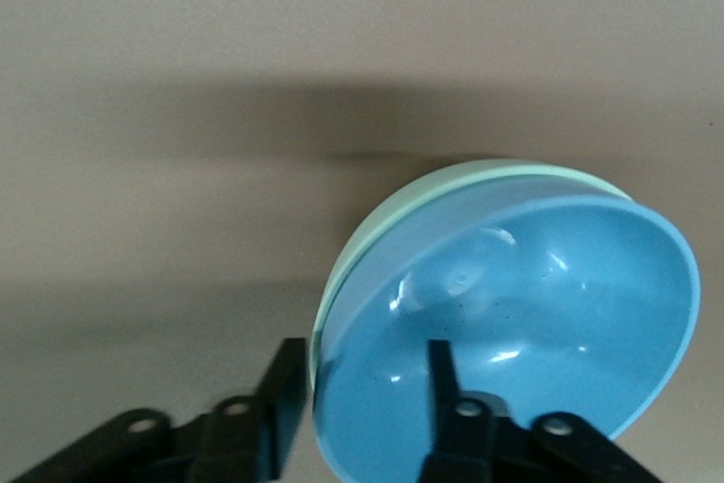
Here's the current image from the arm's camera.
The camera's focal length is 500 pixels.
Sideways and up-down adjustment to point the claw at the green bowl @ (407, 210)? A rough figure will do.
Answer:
Right: 0.01m, up: 0.05m
